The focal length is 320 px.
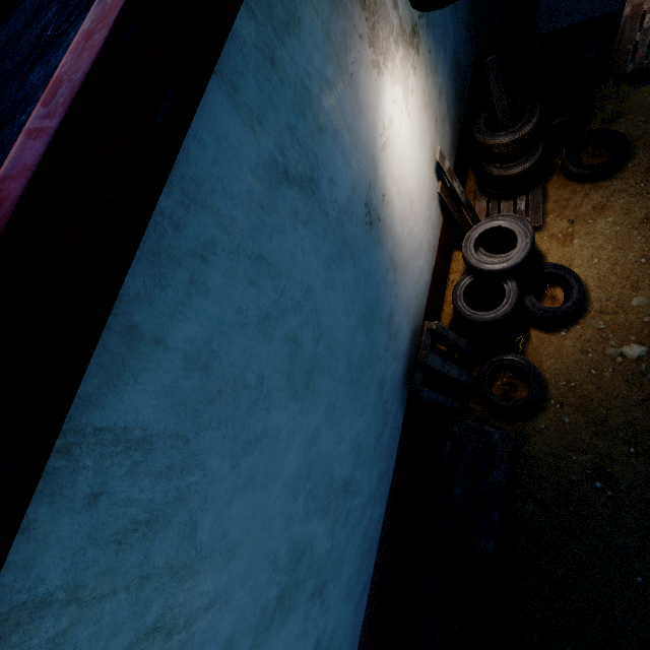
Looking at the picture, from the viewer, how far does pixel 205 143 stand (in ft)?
3.73

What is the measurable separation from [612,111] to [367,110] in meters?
4.41

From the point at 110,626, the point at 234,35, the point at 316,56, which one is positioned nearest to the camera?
the point at 110,626

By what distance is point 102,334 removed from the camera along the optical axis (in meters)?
0.92

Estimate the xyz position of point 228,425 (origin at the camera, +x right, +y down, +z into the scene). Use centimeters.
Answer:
(-41, 42, 137)

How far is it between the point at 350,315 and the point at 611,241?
145 inches

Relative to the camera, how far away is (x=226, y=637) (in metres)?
1.50

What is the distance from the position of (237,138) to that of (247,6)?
49 cm

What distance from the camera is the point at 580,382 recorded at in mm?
3566

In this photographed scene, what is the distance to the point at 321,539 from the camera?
7.20 ft

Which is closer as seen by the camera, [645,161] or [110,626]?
[110,626]

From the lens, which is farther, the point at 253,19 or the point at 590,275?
the point at 590,275

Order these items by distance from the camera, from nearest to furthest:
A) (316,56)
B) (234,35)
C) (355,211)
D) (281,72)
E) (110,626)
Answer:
1. (110,626)
2. (234,35)
3. (281,72)
4. (316,56)
5. (355,211)

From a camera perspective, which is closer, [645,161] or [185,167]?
[185,167]

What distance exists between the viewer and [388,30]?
7.34 ft

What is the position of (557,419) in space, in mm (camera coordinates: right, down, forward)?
(2531, 1036, 3545)

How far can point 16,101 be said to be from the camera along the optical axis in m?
2.11

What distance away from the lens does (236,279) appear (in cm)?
132

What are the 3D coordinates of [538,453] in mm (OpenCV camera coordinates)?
(2315, 1391, 3520)

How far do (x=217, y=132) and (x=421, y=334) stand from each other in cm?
313

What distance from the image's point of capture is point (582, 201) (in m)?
4.13

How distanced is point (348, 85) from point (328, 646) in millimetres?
3883

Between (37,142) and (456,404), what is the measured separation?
3.86 m
